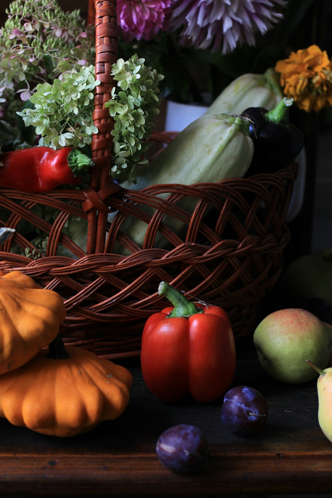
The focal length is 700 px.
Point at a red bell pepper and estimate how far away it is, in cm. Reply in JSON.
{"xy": [187, 349], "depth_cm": 60.6}
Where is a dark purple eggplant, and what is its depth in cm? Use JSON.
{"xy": [273, 138], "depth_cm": 72.8}
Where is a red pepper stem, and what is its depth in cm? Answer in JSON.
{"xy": [177, 301], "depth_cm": 61.8}
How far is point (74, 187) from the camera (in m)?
0.637
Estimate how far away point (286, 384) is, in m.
0.672
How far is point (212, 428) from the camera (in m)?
0.583
